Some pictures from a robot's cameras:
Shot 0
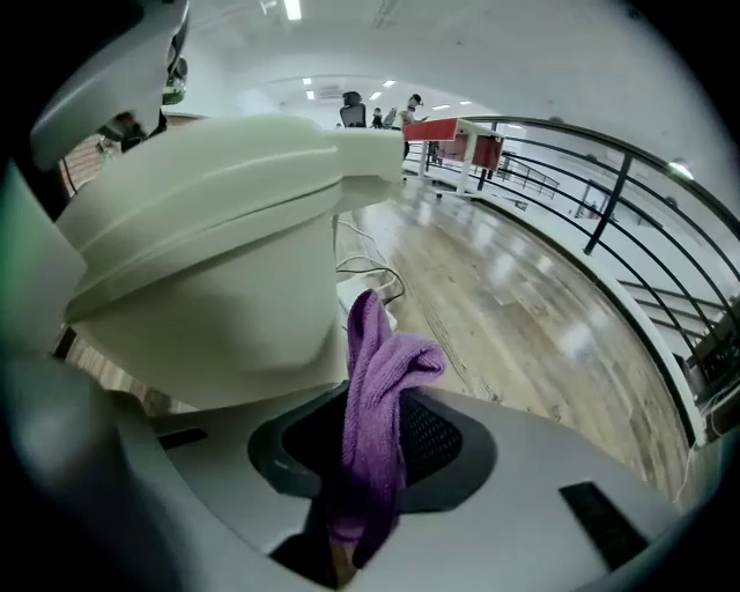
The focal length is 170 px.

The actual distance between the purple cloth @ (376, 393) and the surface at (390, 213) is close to 1.215m.
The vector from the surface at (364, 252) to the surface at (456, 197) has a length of 1.670m.
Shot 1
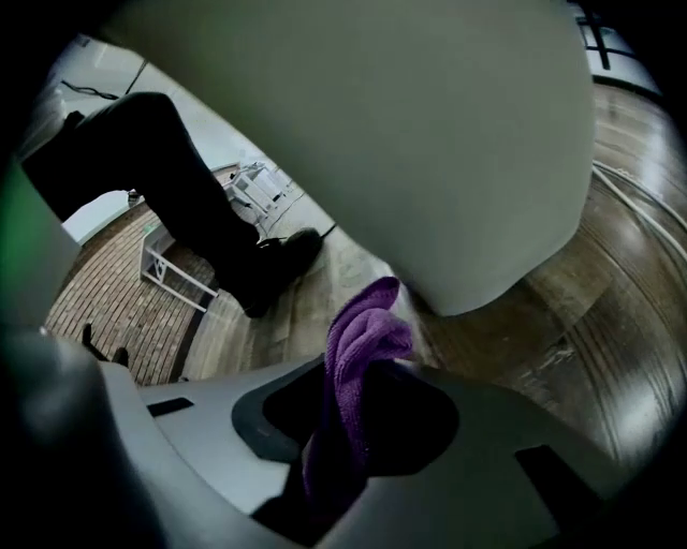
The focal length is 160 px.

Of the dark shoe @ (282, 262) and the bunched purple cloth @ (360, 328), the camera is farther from the dark shoe.
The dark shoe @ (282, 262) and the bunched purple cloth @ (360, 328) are 0.311m apart.
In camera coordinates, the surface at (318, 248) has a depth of 0.364m.
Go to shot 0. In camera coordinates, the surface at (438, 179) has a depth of 2.206m.
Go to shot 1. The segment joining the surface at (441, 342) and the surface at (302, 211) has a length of 0.836m.
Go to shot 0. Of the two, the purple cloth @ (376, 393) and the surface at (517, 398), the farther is the surface at (517, 398).
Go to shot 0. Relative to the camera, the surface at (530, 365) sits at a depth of 0.371m.
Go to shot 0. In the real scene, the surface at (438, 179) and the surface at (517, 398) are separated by 2.818m, point to point.
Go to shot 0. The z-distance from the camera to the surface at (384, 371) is 0.087m.
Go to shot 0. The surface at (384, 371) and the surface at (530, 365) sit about 0.537m from each other.
